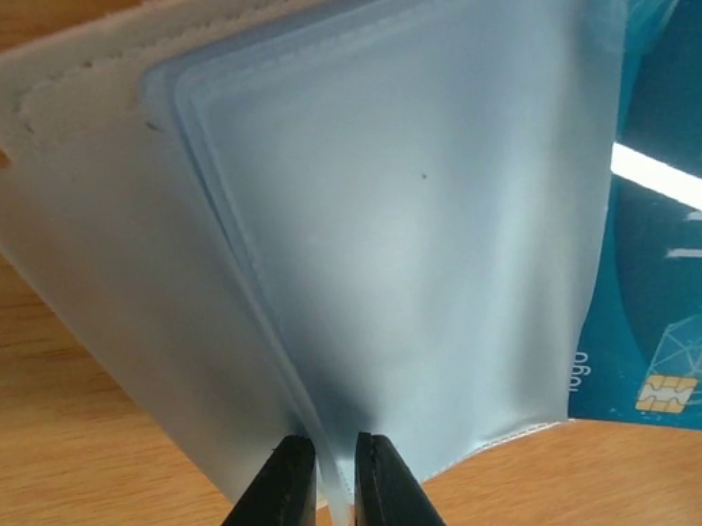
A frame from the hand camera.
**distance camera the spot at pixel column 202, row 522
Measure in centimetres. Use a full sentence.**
Seen from the camera, the spot at pixel column 202, row 522 lies at a depth of 11.2 cm.

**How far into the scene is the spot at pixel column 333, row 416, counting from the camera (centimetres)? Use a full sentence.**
The estimated depth of the spot at pixel column 333, row 416 from the camera is 9.1 cm.

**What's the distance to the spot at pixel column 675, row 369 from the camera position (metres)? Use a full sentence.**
The camera is separated from the spot at pixel column 675, row 369 by 0.097 m.

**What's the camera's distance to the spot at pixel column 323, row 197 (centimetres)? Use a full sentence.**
The range from the camera to the spot at pixel column 323, row 197 is 6.9 cm.

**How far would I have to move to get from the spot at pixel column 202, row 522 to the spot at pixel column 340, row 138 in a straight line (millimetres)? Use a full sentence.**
In the real scene, the spot at pixel column 202, row 522 and the spot at pixel column 340, row 138 are separated by 91 mm, point to point.

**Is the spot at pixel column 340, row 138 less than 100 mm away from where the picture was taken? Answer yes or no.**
Yes

